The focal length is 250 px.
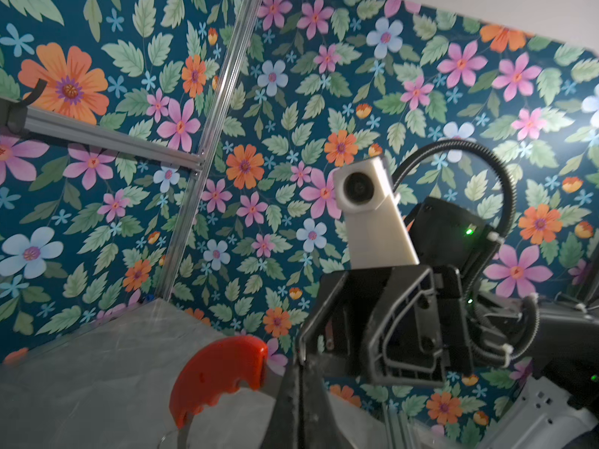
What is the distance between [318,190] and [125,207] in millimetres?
464

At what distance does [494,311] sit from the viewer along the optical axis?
0.242 meters

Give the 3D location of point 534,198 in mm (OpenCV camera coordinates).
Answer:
(558, -57, 586)

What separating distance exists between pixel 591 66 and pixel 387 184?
2.468 feet

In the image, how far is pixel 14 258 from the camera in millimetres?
413

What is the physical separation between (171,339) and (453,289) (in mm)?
660

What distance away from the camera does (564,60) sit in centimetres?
55.6

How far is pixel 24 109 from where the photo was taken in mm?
331

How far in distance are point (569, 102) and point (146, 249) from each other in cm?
108.3

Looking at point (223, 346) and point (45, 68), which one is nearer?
point (223, 346)

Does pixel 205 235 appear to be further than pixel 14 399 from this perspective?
Yes

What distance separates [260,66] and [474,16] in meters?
0.539

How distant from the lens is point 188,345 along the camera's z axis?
62.5 cm

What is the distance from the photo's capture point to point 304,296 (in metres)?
0.730

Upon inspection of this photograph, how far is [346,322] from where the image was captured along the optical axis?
17.0 centimetres

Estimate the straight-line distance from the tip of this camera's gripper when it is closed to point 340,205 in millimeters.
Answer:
112

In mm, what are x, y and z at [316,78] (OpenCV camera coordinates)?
(45, -366, 678)

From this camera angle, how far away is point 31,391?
1.335ft

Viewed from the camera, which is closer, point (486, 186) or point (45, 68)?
point (45, 68)

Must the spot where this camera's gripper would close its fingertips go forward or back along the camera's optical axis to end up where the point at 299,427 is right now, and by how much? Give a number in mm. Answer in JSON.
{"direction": "back", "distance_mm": 27}

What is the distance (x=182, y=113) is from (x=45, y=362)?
1.801ft

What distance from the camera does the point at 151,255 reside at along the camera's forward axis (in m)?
0.711

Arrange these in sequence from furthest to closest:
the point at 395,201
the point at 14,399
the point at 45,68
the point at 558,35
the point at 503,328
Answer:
the point at 558,35
the point at 14,399
the point at 45,68
the point at 503,328
the point at 395,201

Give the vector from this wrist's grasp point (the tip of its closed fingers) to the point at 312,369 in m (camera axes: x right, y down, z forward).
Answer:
(0.003, -0.006, -0.010)

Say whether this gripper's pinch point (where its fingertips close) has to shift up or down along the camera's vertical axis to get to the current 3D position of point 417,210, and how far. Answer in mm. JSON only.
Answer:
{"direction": "up", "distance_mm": 65}

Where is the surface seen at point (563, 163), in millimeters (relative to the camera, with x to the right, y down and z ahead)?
(610, -131, 568)

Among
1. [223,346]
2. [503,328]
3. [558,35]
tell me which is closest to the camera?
[223,346]
